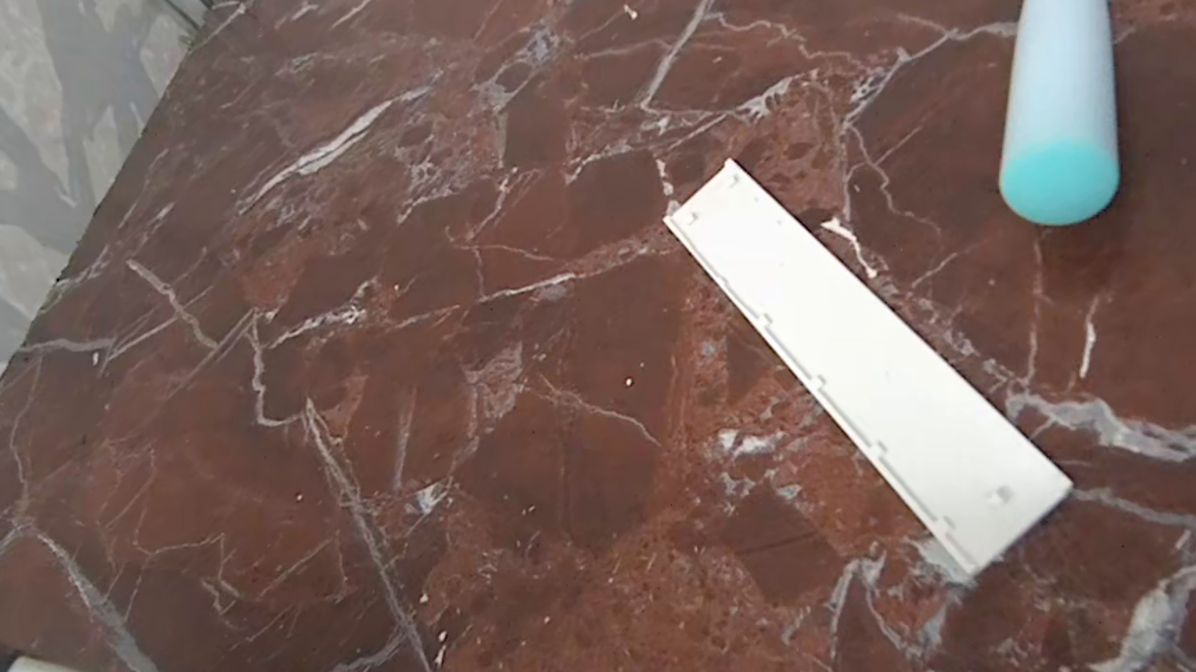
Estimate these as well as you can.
**Is the white strip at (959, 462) too wide for fingers limited to a 4 centimetres opening? Yes or no?**
no

**For horizontal centring in the photo, must the white strip travel left or right?**
left

